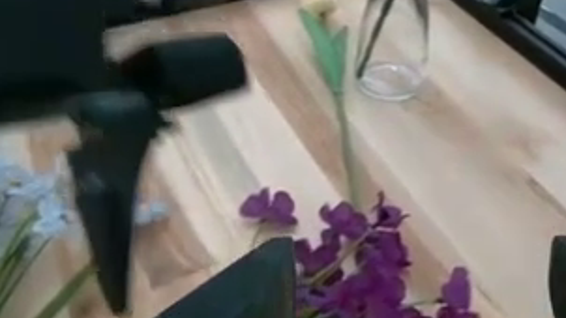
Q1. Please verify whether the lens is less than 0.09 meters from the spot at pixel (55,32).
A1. nope

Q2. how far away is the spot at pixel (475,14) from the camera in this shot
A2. 0.571 meters

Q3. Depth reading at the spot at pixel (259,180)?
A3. 0.425 meters

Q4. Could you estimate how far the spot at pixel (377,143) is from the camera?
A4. 0.449 meters

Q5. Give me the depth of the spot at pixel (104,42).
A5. 0.182 meters

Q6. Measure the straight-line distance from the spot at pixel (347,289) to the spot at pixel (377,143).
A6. 0.165 meters

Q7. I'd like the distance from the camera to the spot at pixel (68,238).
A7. 0.396 meters

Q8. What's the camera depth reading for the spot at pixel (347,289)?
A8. 0.310 meters

